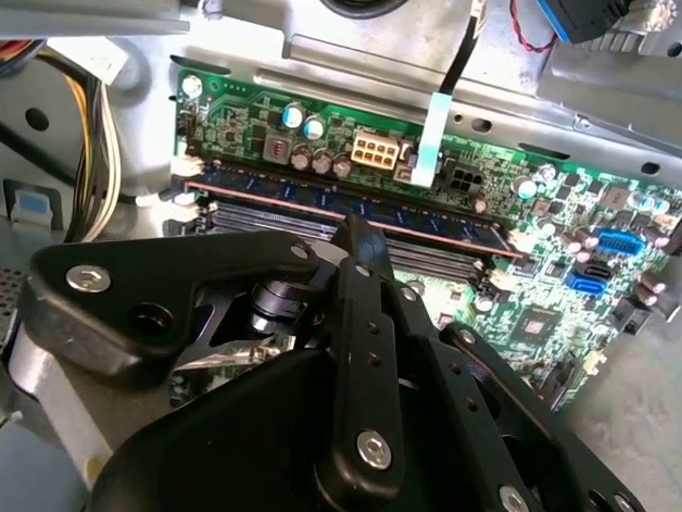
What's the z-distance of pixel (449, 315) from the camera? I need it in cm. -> 23.0
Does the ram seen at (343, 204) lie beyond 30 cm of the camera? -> no
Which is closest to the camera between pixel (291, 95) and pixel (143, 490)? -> pixel (143, 490)
